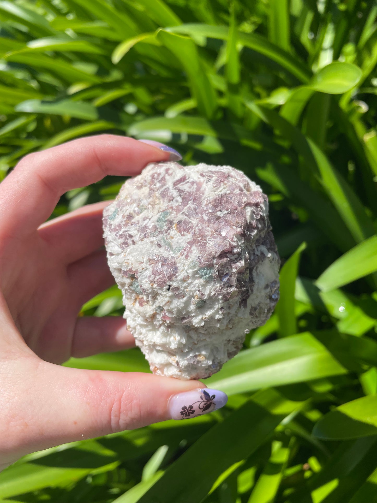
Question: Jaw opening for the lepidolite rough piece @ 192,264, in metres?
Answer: 0.057 m

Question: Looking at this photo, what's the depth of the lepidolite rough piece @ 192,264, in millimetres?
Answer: 162 mm

